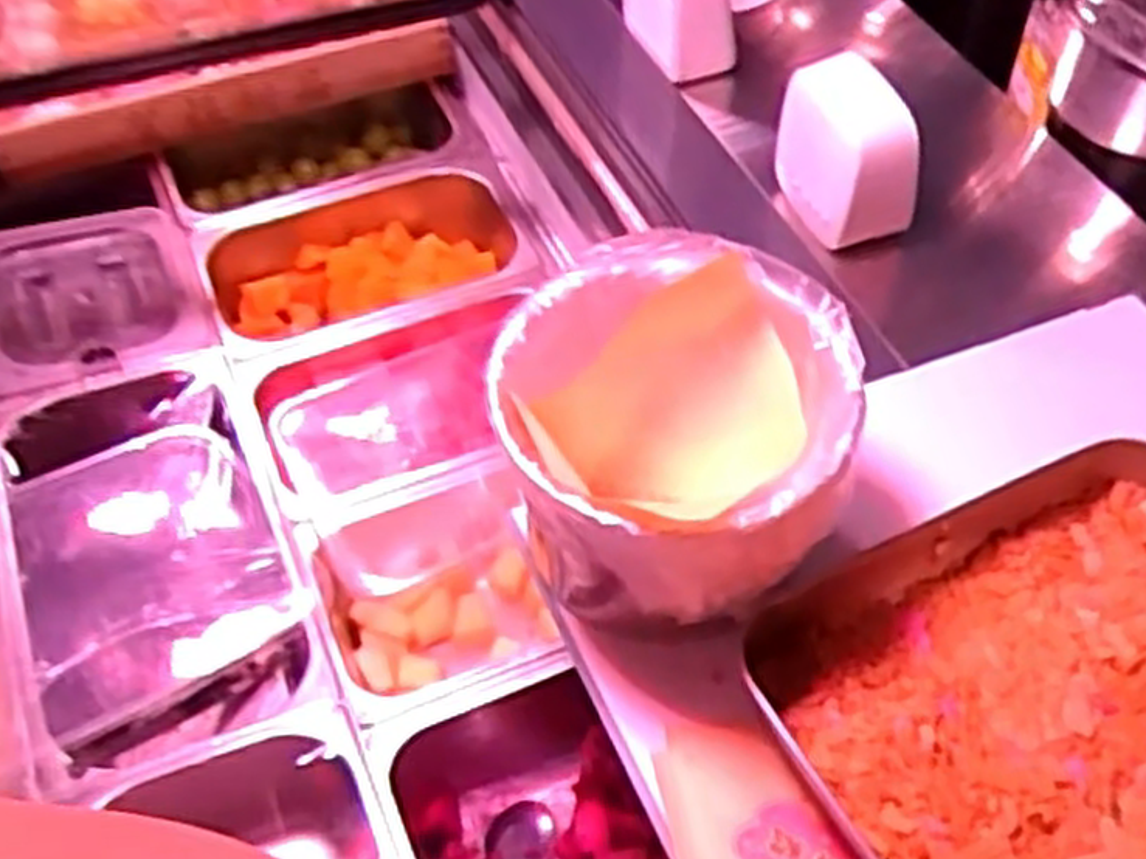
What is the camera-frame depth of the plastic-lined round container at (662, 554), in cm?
54.9
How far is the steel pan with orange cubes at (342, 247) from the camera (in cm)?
101.6
